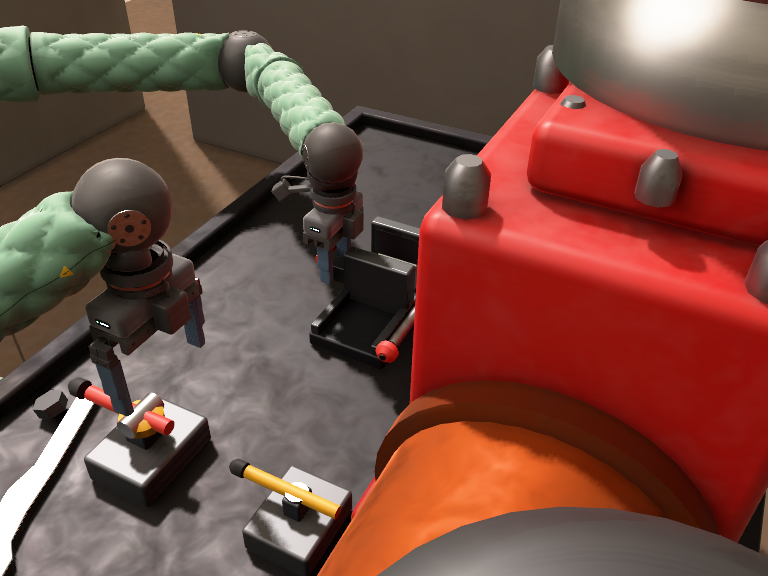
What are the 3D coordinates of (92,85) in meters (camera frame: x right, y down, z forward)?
(-0.547, -0.380, 1.376)

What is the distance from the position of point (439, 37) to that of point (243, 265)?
5.122 ft

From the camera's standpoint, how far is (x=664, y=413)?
0.546m

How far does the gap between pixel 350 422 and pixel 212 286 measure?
39.7 cm

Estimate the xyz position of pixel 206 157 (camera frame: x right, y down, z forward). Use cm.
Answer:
(-79.3, -58.3, 327.5)

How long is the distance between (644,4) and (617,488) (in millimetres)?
355

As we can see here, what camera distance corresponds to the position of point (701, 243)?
0.529 metres

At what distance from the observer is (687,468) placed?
56.5cm

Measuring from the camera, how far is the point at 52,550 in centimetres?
86.9

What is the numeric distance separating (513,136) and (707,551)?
17.16 inches

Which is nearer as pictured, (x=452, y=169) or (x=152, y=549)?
(x=452, y=169)

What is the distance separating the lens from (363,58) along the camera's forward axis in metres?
2.749

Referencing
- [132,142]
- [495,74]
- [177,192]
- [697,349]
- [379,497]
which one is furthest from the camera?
[132,142]

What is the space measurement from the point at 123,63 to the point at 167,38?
0.312 feet

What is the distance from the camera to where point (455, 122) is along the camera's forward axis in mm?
2720

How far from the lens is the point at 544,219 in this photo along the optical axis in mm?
551

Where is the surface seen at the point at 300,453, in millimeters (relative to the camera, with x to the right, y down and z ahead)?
(-113, 223, 989)

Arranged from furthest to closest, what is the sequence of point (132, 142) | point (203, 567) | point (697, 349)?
1. point (132, 142)
2. point (203, 567)
3. point (697, 349)

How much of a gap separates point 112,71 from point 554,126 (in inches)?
42.12

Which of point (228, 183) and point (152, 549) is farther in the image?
point (228, 183)

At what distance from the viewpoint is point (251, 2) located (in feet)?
9.314

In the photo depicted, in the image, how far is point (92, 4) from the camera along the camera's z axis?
3183mm

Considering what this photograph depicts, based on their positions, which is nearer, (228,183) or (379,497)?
(379,497)
